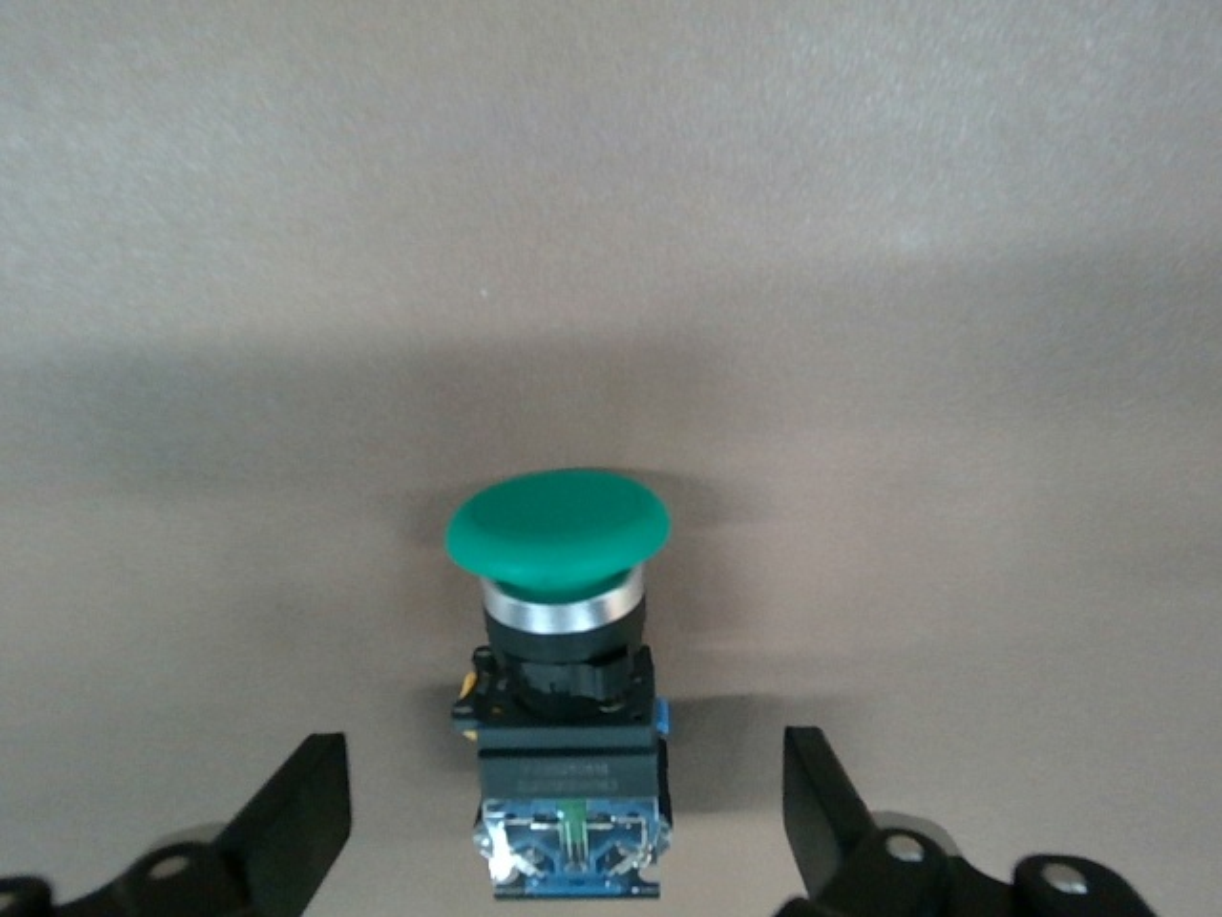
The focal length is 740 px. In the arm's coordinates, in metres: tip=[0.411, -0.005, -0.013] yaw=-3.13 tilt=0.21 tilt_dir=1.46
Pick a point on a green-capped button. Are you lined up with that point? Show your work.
Green-capped button: at (554, 535)
Going straight down, the gripper lands at: (570, 746)
Gap right in the picture ~ 0.002 m
Gap up in the picture ~ 0.061 m
Picture right, in the arm's axes = (cos(yaw), sin(yaw)) = (cos(-3.13), sin(-3.13)) = (-1.000, -0.012)
Picture up, in the arm's axes = (-sin(yaw), cos(yaw)) = (0.012, -1.000)
Move = gap right * picture right + gap up * picture up = 0.002 * (-1.000, -0.012) + 0.061 * (0.012, -1.000) = (-0.001, -0.061) m
Target = tip + move = (0.411, -0.005) + (-0.001, -0.061) = (0.410, -0.066) m
Length of the move = sqrt((-0.001)**2 + (-0.061)**2) = 0.061 m
Lined up (within 0.02 m)? 0.061 >= 0.02, so no
